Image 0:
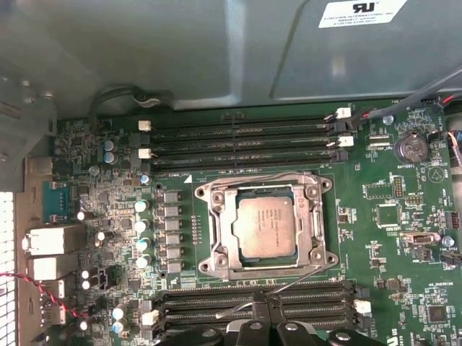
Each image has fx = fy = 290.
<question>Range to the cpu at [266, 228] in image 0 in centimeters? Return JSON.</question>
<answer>{"value_cm": 20.6}</answer>
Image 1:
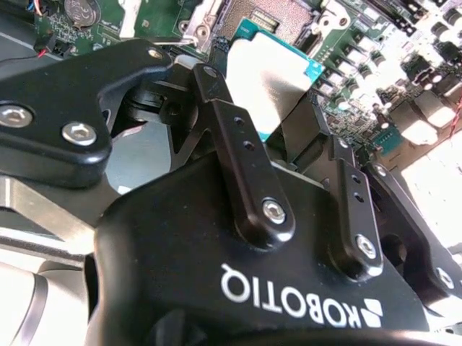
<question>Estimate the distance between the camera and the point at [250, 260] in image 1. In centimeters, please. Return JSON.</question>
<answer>{"value_cm": 7.1}</answer>
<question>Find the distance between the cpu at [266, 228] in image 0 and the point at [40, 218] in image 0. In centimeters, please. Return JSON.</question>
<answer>{"value_cm": 16.5}</answer>
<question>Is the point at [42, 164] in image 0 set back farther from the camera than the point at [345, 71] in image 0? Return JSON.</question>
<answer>{"value": true}</answer>
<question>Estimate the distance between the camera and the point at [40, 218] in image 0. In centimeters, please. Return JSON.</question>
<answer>{"value_cm": 20.7}</answer>
